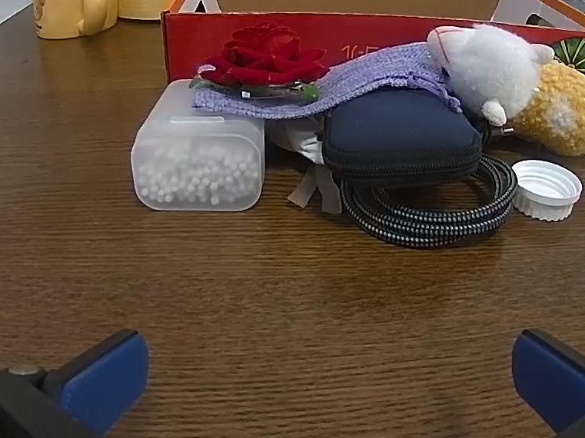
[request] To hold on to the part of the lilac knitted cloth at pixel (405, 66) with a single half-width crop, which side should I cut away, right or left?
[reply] Left.
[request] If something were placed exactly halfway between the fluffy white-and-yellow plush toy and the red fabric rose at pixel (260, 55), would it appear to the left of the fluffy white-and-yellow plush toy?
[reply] Yes.
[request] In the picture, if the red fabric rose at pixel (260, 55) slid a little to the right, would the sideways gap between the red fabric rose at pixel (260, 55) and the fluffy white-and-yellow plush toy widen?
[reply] No.
